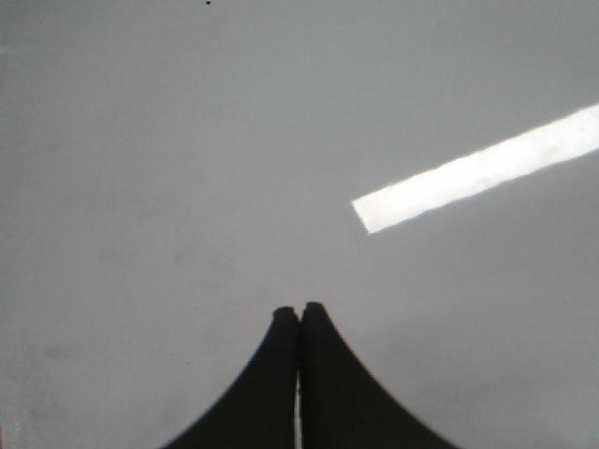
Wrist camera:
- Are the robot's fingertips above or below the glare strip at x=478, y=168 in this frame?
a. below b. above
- a
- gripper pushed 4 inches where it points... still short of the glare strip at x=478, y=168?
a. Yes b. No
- a
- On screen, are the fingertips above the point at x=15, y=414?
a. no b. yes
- b
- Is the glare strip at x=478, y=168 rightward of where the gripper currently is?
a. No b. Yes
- b
